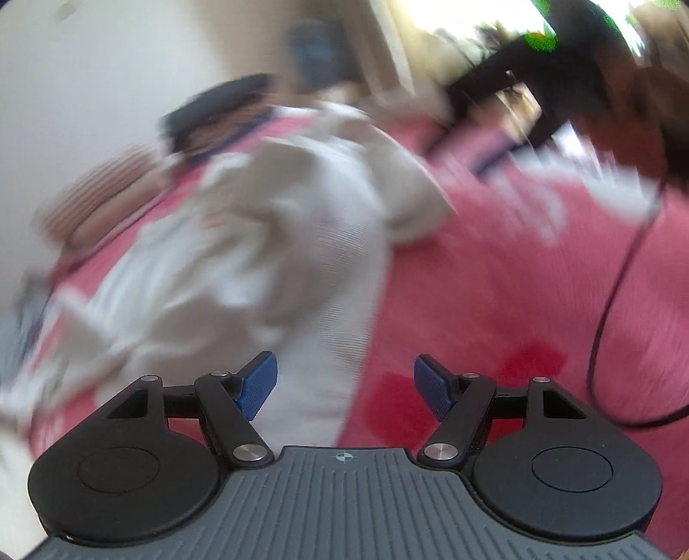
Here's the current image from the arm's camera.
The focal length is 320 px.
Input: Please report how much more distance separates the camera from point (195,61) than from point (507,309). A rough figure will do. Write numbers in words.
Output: Nine hundred seventy millimetres
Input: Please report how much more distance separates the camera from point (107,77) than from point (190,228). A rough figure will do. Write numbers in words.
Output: Five hundred twenty-two millimetres
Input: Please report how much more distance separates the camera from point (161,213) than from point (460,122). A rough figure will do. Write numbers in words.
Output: Three hundred one millimetres
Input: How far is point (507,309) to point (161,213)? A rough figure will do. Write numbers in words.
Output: Five hundred fifty-one millimetres
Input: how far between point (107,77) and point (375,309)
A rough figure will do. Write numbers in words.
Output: One thousand five hundred ninety-four millimetres
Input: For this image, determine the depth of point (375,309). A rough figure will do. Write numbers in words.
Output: Two hundred twenty millimetres
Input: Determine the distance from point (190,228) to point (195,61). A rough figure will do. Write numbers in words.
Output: One thousand three hundred fifty-six millimetres
